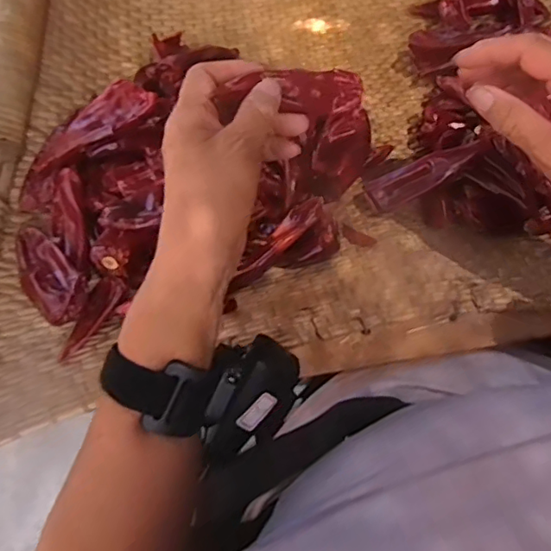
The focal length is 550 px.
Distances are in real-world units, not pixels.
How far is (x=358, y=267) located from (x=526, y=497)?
7.42 inches

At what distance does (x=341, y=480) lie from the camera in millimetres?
309

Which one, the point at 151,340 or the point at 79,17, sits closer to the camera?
the point at 151,340

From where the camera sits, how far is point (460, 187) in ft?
1.335

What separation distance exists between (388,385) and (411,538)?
12.6 centimetres

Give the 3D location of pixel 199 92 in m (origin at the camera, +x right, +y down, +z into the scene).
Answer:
(-0.045, -0.110, 0.314)

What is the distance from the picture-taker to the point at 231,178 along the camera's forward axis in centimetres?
29.1

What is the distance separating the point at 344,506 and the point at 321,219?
18.2 cm

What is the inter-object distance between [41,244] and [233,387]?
0.598 ft

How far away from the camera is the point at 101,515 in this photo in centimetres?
29.5

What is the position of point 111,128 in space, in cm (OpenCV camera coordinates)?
(-12.3, -11.5, 41.3)

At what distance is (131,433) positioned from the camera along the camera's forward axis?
0.988 ft

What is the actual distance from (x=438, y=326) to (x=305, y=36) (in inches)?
12.28

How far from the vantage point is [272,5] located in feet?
1.739

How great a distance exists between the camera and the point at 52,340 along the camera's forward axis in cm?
39.5

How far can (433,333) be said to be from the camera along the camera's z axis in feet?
1.260

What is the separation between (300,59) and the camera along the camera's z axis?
19.78 inches

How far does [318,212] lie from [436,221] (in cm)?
10.1

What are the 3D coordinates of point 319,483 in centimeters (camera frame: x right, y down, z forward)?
(2.6, 10.2, 31.8)

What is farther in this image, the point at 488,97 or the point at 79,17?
the point at 79,17
